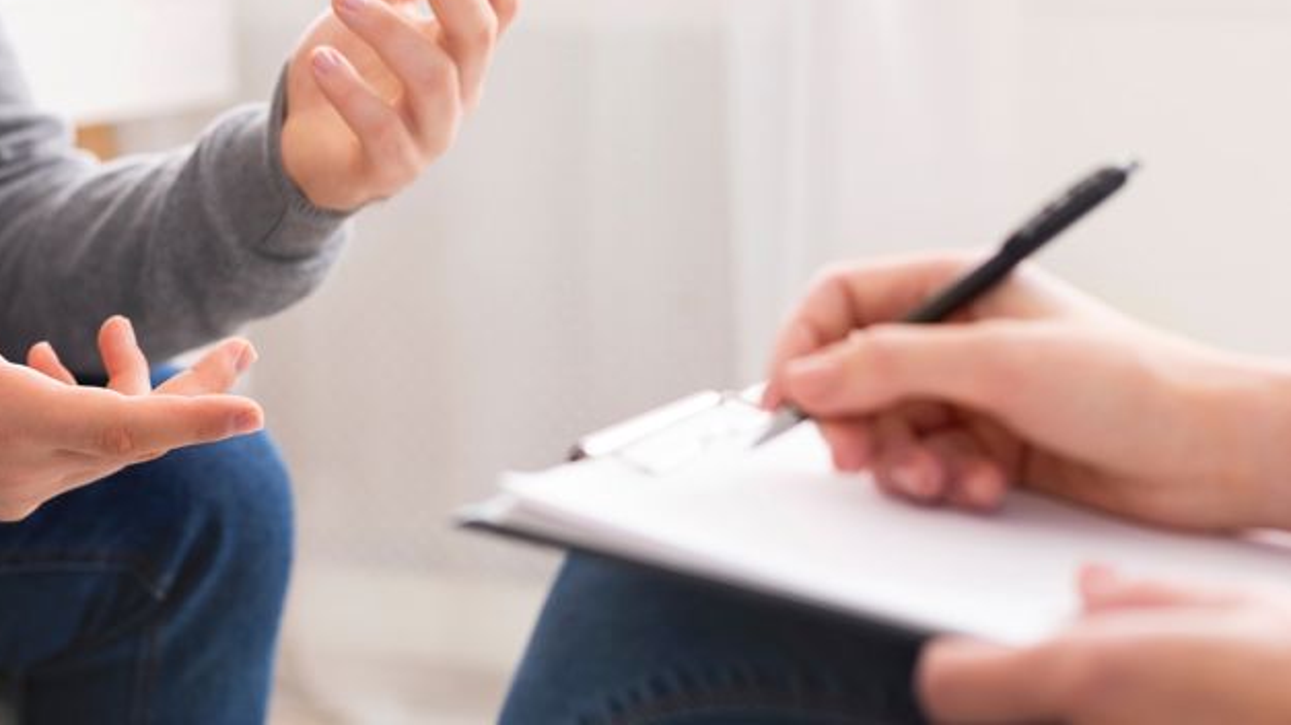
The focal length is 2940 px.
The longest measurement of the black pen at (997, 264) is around 14.5 cm.
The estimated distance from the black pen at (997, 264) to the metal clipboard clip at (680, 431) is 11.2 cm.
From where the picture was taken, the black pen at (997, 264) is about 91.3 cm away.
